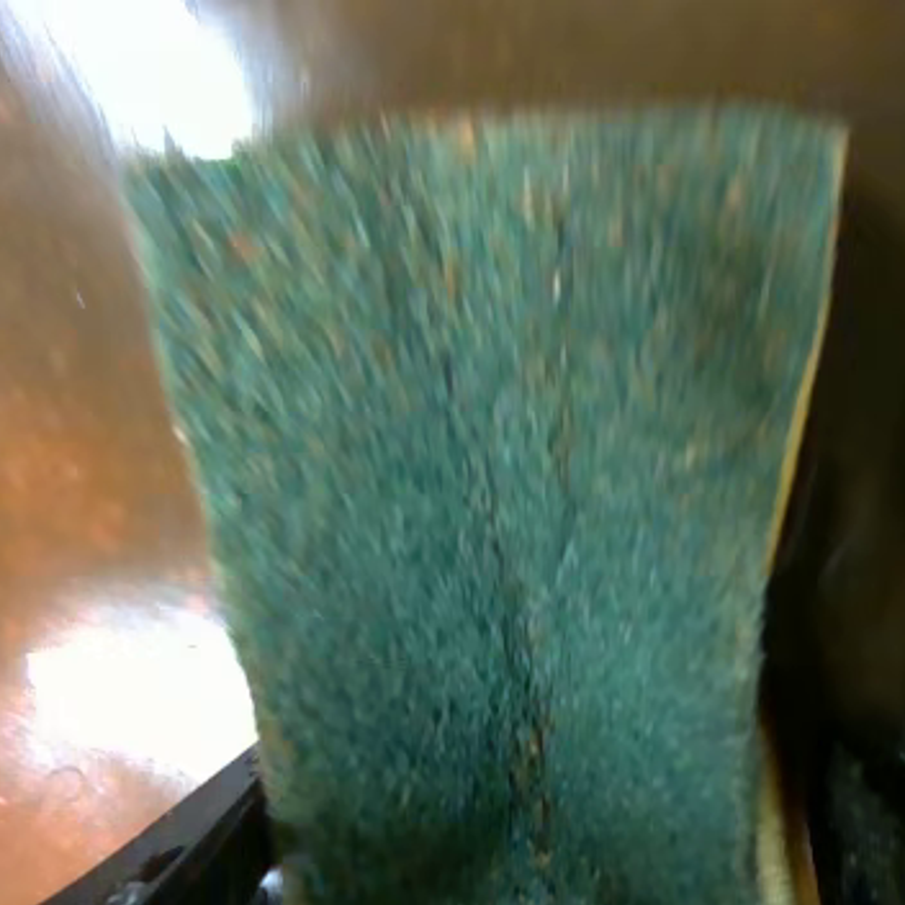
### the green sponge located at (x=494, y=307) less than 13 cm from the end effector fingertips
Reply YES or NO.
YES.

